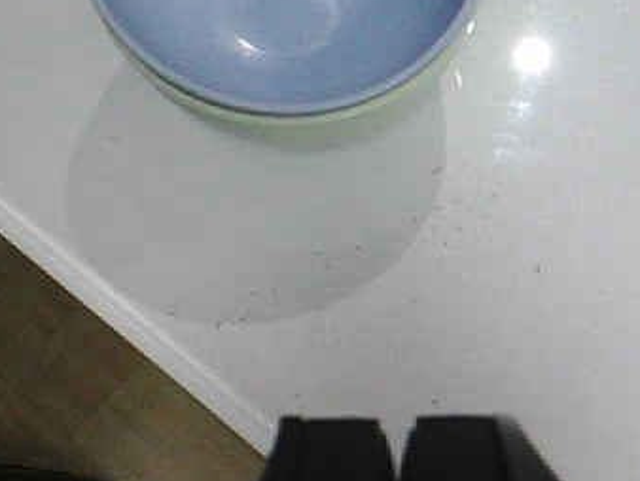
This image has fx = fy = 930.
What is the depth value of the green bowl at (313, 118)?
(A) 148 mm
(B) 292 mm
(B) 292 mm
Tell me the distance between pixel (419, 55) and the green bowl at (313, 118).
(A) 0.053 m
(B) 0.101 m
(A) 0.053 m
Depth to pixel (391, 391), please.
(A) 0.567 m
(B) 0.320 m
(B) 0.320 m
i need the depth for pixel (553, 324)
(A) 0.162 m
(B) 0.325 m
(B) 0.325 m
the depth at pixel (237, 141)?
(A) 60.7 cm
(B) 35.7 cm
(B) 35.7 cm
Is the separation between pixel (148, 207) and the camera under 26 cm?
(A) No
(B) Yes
(A) No
